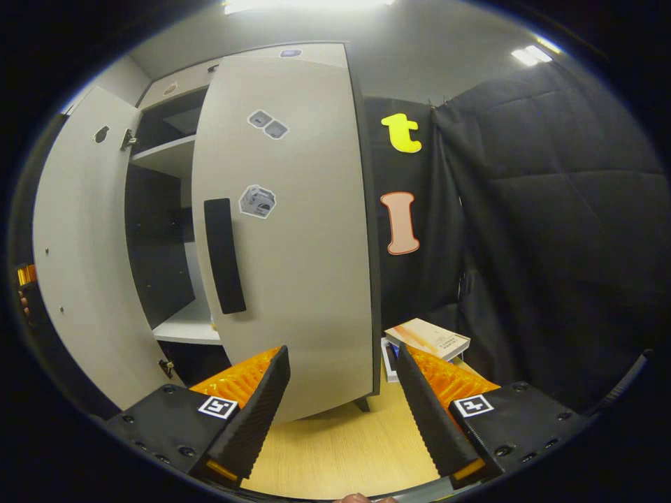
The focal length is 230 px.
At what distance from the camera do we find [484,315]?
83.2 centimetres

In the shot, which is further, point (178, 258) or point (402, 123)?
point (402, 123)

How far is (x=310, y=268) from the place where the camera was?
0.985 feet

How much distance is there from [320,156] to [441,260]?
89.3 centimetres

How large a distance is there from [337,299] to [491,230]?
80.0 cm

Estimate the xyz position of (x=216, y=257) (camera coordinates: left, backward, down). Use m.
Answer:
(0.140, -0.233, 0.007)

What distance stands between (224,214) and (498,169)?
89.8cm

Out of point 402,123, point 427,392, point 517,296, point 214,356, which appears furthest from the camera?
point 402,123

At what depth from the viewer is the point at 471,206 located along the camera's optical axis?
2.796 ft

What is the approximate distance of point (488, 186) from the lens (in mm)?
701

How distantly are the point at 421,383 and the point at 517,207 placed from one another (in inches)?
32.27

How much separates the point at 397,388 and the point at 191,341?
1.822 feet

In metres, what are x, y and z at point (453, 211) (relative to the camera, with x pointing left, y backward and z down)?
(-0.572, -0.946, -0.225)

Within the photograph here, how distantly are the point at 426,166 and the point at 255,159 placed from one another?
0.960 meters

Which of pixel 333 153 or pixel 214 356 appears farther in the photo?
pixel 214 356

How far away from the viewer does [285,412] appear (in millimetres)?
298

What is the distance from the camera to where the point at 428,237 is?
97.6 centimetres

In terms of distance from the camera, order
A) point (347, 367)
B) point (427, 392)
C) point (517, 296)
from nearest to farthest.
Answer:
point (427, 392) → point (347, 367) → point (517, 296)

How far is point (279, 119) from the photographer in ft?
0.847

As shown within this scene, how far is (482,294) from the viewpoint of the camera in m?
0.862

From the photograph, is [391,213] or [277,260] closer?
[277,260]

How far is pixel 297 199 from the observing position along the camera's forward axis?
28.4cm

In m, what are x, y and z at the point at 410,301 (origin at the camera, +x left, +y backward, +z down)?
(-0.355, -0.979, 0.268)
